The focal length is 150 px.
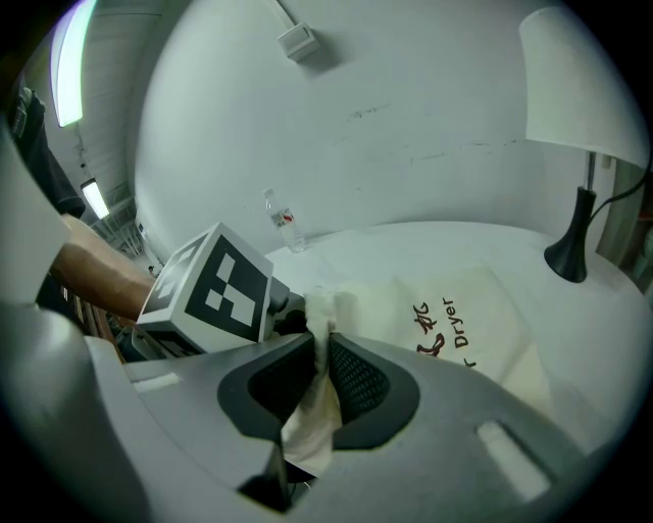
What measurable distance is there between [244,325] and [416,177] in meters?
0.458

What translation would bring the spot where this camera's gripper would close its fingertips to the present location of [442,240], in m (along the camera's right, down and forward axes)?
(0.263, -0.094, 0.183)

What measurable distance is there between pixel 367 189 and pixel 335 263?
0.230m

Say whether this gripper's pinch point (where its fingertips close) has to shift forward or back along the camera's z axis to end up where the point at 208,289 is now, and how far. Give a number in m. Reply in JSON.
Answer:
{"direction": "back", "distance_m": 0.036}

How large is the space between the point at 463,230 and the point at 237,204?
32.56 inches

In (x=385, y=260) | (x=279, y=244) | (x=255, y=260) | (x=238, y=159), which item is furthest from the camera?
(x=279, y=244)

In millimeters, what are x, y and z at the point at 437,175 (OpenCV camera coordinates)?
(283, -213, 312)

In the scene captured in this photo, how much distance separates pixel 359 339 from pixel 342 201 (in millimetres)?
433

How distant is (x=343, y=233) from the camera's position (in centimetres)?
50.5

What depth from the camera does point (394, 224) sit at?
424 millimetres

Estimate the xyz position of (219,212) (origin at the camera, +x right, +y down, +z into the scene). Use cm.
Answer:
(-56.6, -24.7, 71.6)

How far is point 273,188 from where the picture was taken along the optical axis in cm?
51.6

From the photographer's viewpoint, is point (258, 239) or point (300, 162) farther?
point (258, 239)

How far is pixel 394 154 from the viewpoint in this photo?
32.7 centimetres

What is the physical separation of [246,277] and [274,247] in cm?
64.0

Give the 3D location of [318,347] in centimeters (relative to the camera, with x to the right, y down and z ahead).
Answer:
(-0.5, 6.3, 10.1)

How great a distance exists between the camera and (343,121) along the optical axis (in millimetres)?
318

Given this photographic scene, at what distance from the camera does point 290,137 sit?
386 mm

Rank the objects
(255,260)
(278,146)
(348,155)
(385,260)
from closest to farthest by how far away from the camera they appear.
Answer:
(255,260), (385,260), (348,155), (278,146)

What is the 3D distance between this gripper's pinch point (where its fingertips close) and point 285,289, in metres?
0.048

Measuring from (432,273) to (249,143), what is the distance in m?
0.655

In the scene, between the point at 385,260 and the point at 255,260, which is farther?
the point at 385,260

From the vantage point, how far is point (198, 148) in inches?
19.90

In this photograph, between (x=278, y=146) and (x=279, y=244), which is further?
(x=279, y=244)

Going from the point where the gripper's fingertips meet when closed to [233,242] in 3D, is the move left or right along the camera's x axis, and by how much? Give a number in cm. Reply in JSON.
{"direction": "left", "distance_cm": 5.5}

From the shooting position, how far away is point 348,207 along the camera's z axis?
18.28 inches

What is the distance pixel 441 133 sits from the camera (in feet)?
0.820
